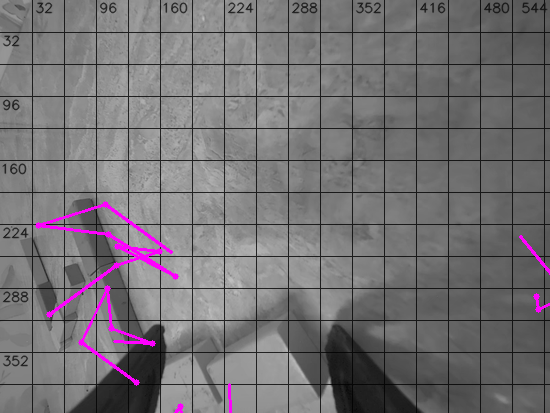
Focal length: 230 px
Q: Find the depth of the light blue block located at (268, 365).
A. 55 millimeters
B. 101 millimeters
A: B
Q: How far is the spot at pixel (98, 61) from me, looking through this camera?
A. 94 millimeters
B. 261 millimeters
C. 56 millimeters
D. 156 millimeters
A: D
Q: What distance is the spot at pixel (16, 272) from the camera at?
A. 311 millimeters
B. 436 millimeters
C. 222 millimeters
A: B
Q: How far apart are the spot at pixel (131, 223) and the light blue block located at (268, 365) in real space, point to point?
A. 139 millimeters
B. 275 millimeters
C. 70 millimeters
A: A
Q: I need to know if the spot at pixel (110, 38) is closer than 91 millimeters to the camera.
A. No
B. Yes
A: A
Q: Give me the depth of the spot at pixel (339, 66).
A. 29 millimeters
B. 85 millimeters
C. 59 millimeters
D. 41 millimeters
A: B
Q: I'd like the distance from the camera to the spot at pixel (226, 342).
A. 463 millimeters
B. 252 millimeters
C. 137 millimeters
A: C
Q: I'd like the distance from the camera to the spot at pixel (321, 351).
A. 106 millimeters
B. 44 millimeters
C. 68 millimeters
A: A
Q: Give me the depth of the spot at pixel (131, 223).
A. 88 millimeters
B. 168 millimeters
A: B
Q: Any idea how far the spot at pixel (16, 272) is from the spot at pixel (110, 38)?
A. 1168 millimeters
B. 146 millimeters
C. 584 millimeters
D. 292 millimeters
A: C
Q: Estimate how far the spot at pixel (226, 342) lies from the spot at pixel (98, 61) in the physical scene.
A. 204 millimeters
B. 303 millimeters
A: A
